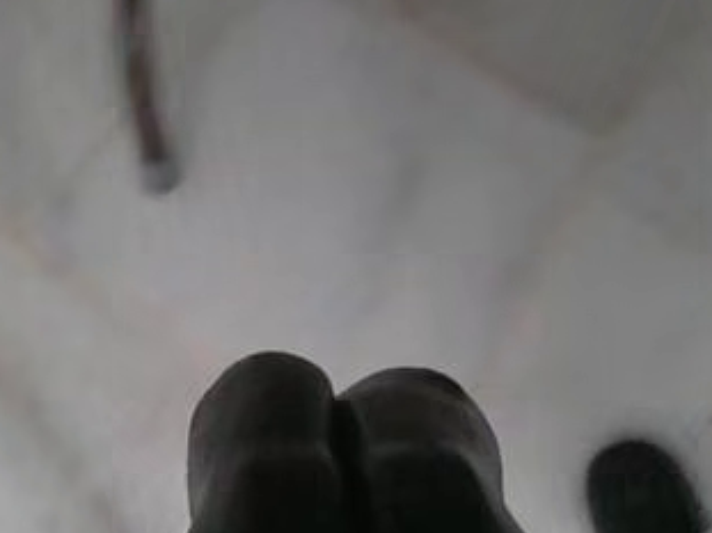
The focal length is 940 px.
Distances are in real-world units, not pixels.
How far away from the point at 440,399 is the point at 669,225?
1.894ft

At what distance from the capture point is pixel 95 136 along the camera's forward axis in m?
0.72

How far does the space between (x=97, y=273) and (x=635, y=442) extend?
0.40 metres

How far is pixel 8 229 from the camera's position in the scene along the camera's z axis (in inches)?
28.62

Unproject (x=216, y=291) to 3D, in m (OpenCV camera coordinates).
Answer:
(-0.102, 0.018, 0.687)

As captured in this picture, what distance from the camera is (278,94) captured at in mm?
693

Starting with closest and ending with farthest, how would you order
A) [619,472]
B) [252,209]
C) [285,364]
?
[285,364]
[619,472]
[252,209]

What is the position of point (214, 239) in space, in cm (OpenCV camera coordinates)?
(-10.4, -2.0, 69.1)

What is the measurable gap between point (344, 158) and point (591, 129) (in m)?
0.17

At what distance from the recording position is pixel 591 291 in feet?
2.11

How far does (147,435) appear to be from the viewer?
0.69 m

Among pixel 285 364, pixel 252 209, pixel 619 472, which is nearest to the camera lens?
pixel 285 364

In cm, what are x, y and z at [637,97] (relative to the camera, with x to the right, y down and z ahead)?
(18.1, -10.8, 65.0)

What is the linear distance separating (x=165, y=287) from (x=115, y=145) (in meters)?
0.12

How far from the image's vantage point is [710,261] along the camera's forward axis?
2.073ft

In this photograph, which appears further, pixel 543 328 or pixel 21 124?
pixel 21 124

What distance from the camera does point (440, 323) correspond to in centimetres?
65.7

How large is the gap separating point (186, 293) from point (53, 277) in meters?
0.11

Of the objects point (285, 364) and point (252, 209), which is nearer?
point (285, 364)

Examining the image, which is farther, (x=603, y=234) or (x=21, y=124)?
(x=21, y=124)

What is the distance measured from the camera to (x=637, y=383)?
632mm

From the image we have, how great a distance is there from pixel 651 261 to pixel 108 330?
1.262 ft

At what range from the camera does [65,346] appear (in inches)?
27.81
